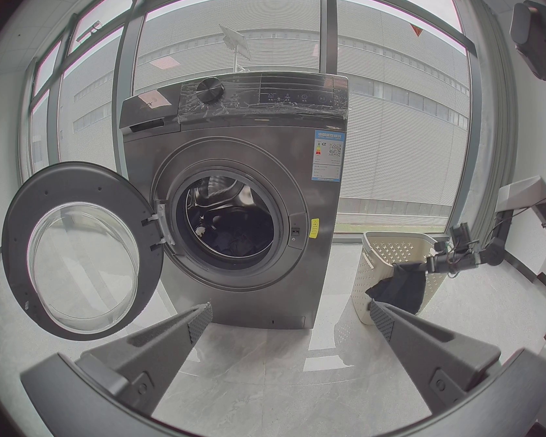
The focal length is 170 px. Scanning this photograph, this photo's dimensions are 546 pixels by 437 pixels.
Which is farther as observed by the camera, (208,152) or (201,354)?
(201,354)

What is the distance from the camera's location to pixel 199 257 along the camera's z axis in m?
0.502

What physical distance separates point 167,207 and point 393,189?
4.597ft

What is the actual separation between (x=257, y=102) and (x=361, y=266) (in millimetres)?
698

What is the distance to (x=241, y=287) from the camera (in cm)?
52.6

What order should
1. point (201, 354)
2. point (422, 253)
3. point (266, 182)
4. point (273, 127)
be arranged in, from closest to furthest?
point (273, 127) → point (266, 182) → point (201, 354) → point (422, 253)

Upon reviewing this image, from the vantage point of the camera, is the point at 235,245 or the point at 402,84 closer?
the point at 235,245

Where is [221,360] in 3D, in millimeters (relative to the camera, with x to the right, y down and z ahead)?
(-198, 512, 492)

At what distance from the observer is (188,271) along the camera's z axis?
52.3 cm

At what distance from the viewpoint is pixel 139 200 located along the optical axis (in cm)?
36.9

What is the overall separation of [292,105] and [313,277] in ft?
1.471

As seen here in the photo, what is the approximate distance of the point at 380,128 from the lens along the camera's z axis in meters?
0.929

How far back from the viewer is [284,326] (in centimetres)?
59.7

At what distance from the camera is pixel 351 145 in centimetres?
99.9

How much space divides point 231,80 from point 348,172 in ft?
3.251

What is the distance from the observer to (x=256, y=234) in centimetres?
60.2

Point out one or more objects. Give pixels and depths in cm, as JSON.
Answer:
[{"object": "drum", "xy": [233, 222], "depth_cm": 62.4}]

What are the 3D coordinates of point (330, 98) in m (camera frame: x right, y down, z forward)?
(0.112, -0.246, 0.289)
